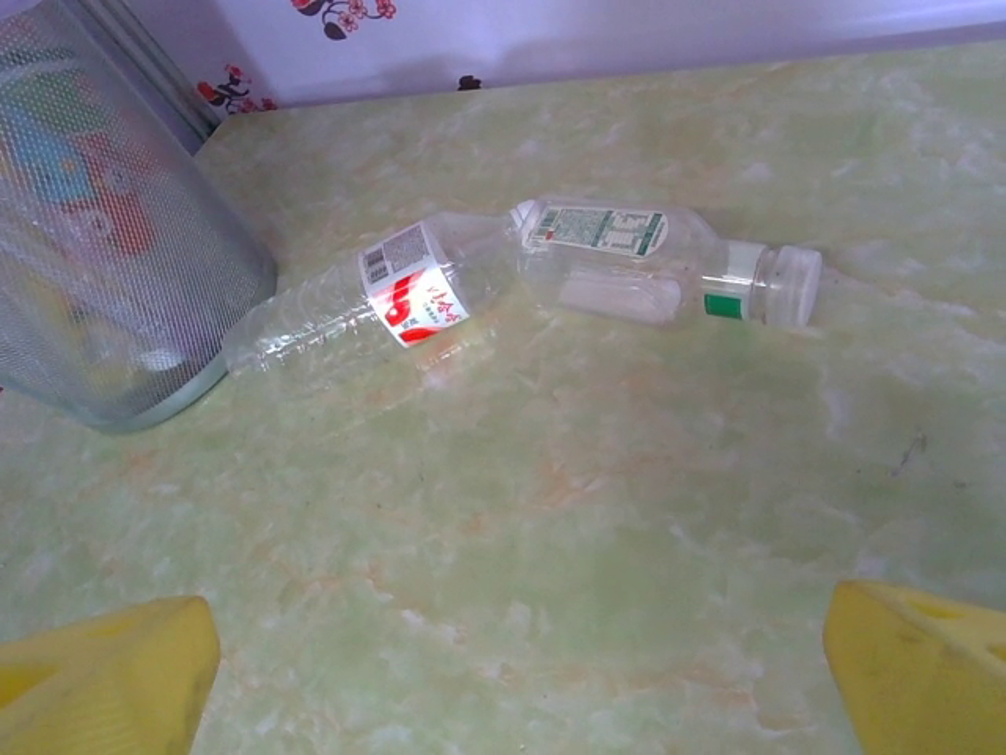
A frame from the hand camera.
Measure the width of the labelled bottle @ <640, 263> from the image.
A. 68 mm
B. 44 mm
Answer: A. 68 mm
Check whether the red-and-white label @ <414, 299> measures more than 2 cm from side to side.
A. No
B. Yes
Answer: B. Yes
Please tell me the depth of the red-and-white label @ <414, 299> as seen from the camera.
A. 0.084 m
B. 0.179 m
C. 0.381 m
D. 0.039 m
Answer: C. 0.381 m
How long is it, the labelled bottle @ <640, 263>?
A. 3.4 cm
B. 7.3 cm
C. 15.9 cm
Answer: C. 15.9 cm
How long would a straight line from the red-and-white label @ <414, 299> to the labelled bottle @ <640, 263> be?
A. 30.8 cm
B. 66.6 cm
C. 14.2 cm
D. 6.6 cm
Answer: C. 14.2 cm
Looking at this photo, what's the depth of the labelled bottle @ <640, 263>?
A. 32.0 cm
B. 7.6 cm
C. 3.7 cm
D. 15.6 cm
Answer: A. 32.0 cm
